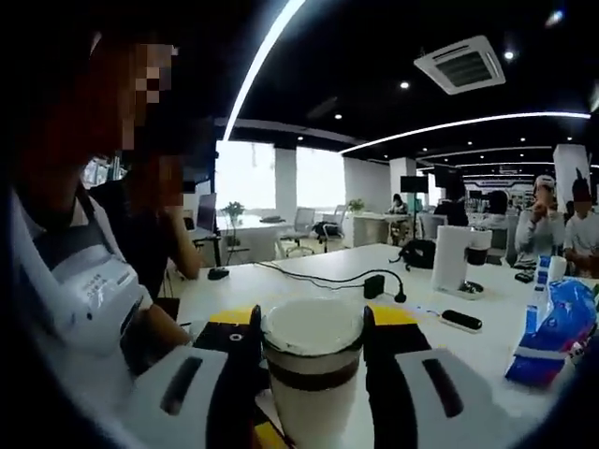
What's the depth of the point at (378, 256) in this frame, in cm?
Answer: approx. 101.5 cm
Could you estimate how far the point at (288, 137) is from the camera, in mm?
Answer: approx. 5232 mm
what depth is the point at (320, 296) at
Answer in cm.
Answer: approx. 58.0 cm
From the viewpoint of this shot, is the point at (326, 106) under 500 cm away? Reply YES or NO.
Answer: YES
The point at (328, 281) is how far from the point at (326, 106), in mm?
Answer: approx. 3809 mm
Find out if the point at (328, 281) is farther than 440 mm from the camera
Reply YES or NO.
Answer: YES
